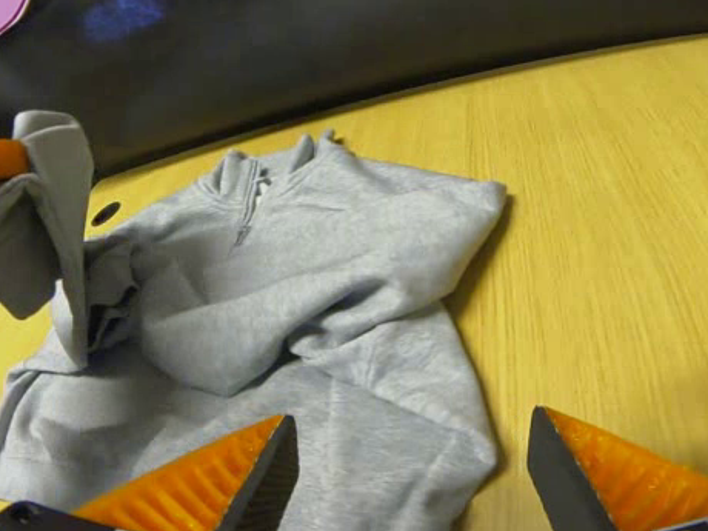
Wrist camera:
[request] Which is the closer of the two, the grey zip-neck sweatshirt seen at x=322, y=343 or the point at x=182, y=234?
[reply] grey zip-neck sweatshirt seen at x=322, y=343
[request] Which is the closer of the two, the point at x=145, y=387 or the point at x=702, y=233?
[reply] point at x=702, y=233
[request] Which is the closer of the two, the point at x=334, y=434 or the point at x=66, y=99?
[reply] point at x=334, y=434
[request] Which is the closer of the two, the point at x=136, y=416 or the point at x=502, y=10?
[reply] point at x=136, y=416
[request] Give an estimate of the distance between the grey zip-neck sweatshirt seen at x=322, y=343 and the point at x=66, y=99. Measure in millimetres. Just the number.
[reply] 612
[request] If you stretched a string from the point at x=334, y=434 straight to the point at x=136, y=416, how long would it be (millimetres)? Just the number.
[reply] 176
